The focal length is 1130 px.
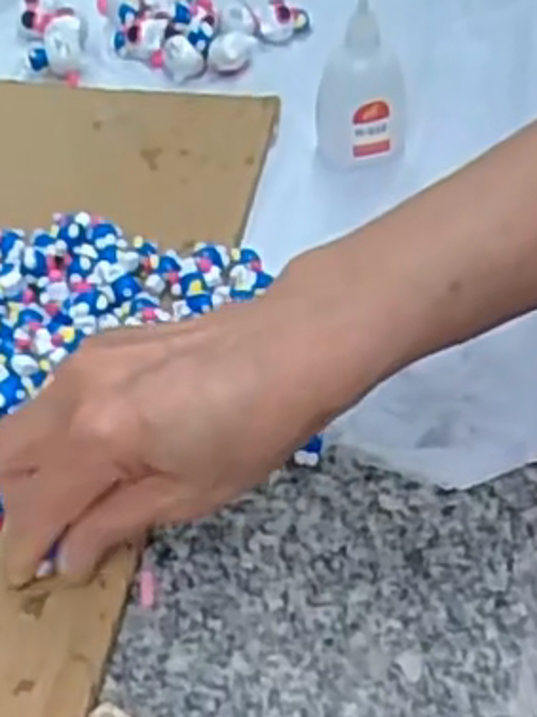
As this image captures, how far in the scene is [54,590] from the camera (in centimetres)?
40.9

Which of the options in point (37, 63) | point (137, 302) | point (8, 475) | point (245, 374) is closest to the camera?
point (245, 374)

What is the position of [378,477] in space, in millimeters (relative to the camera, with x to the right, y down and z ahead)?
(42, 45, 445)

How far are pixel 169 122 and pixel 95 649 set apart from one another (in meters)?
0.289

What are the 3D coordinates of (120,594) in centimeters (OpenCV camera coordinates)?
(-5.3, 8.3, 40.7)

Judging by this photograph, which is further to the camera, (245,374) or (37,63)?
(37,63)

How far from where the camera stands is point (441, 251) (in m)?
0.372

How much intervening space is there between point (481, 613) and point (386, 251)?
0.132 meters

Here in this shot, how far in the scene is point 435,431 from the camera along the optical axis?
45.4 centimetres

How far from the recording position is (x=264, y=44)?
633 mm

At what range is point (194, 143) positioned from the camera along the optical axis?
0.570m

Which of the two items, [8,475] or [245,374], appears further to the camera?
[8,475]

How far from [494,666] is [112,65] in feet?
1.302

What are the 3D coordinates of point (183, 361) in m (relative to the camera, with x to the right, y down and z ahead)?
(-0.027, 0.001, 0.361)

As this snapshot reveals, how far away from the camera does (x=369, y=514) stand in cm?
43.6

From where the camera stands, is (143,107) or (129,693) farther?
(143,107)

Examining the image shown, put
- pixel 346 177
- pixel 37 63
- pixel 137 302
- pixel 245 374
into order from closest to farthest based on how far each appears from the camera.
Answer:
1. pixel 245 374
2. pixel 137 302
3. pixel 346 177
4. pixel 37 63

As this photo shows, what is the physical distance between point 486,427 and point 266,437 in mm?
123

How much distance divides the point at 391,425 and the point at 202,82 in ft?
0.856

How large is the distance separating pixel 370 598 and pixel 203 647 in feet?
0.201

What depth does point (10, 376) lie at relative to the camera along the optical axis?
1.469 feet

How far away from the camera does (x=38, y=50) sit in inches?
25.01

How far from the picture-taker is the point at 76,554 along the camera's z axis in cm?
39.3
